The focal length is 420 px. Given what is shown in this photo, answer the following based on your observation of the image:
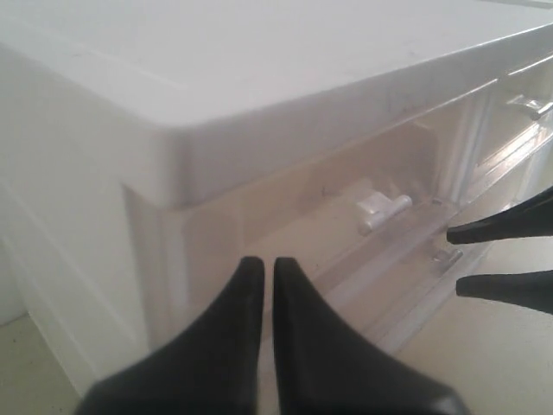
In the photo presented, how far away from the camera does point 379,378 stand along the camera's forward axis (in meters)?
0.06

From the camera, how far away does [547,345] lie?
32.6cm

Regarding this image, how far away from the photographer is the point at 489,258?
41.2 cm

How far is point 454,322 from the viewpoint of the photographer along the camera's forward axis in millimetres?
344

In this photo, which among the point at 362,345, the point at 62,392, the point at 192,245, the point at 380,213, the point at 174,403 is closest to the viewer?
the point at 174,403

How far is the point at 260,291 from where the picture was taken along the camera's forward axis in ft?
0.32

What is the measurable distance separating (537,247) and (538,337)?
0.418 ft

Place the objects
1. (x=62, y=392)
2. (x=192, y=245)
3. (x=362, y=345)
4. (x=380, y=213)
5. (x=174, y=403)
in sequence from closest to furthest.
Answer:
1. (x=174, y=403)
2. (x=362, y=345)
3. (x=192, y=245)
4. (x=380, y=213)
5. (x=62, y=392)

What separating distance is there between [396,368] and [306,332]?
0.02m

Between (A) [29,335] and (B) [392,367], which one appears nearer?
(B) [392,367]

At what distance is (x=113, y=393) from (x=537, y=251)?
46.7 cm

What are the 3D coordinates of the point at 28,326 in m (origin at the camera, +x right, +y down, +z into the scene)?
(-0.196, 0.110, 0.343)

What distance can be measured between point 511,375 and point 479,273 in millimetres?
108

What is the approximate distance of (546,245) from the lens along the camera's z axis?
43.4cm

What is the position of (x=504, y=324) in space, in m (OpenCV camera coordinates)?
(0.183, 0.108, 0.343)

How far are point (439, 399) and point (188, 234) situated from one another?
0.265 ft

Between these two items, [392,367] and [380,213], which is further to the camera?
[380,213]

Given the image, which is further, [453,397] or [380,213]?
[380,213]

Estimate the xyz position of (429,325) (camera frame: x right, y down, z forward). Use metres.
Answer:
(0.123, 0.109, 0.340)

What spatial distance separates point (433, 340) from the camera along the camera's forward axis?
1.076ft

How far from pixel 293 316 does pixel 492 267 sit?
381 mm

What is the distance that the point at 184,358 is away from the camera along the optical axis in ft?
0.21

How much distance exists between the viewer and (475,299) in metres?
0.36
